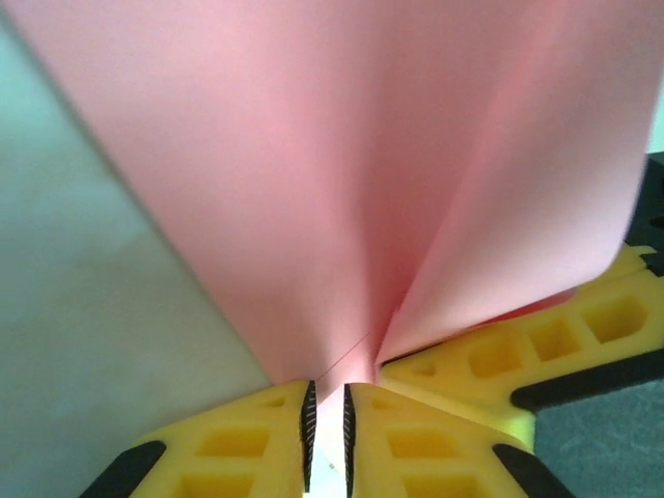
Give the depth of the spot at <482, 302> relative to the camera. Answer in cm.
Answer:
9.1 cm
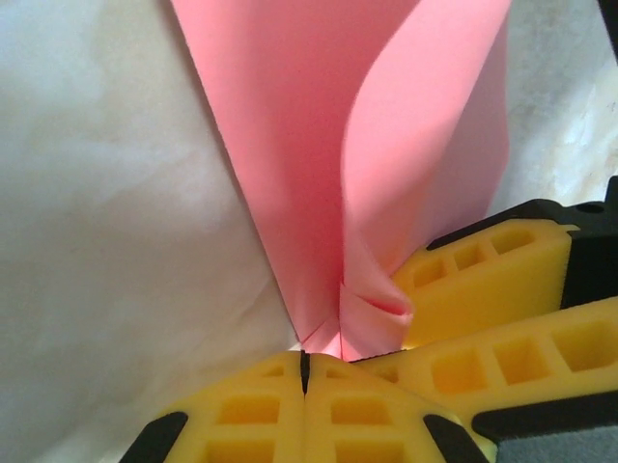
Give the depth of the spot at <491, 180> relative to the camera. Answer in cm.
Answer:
13.5 cm
